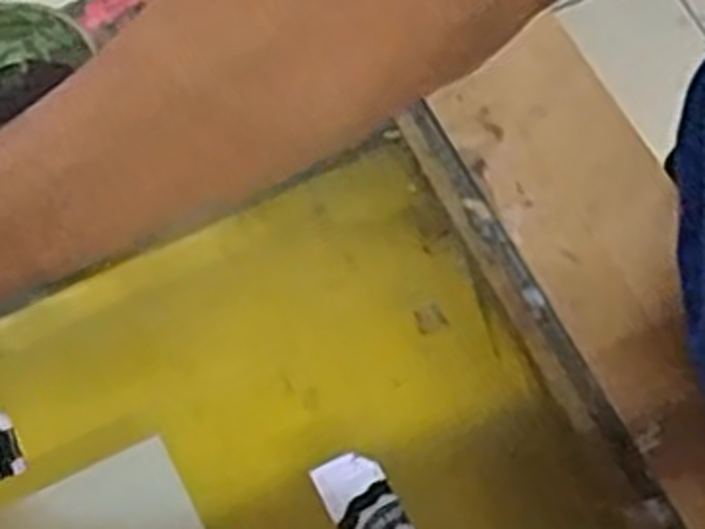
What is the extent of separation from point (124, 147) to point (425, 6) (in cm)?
10.6

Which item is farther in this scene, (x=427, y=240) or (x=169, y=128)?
(x=427, y=240)

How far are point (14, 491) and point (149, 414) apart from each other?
80 millimetres

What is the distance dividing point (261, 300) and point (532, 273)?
0.119 metres

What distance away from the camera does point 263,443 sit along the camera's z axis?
21.10 inches

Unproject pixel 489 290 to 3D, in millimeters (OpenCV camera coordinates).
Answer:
(57, 11, 523)

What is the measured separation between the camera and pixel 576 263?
52.9 cm

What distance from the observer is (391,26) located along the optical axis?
0.386 metres

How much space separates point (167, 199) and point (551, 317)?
7.72 inches

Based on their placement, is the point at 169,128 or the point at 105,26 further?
the point at 105,26

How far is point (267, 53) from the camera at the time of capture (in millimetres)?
384

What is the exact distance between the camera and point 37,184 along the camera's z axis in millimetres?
388

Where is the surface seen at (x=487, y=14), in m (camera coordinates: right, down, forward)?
(0.043, -0.080, 0.392)

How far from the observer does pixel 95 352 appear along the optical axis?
1.812 feet

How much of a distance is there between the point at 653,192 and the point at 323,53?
8.35 inches

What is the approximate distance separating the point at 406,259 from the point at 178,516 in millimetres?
144

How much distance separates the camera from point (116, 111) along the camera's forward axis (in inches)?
15.28

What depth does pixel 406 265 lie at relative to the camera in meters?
0.525

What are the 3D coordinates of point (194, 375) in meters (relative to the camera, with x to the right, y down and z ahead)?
(-0.071, 0.049, 0.544)

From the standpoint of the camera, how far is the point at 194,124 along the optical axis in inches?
15.29
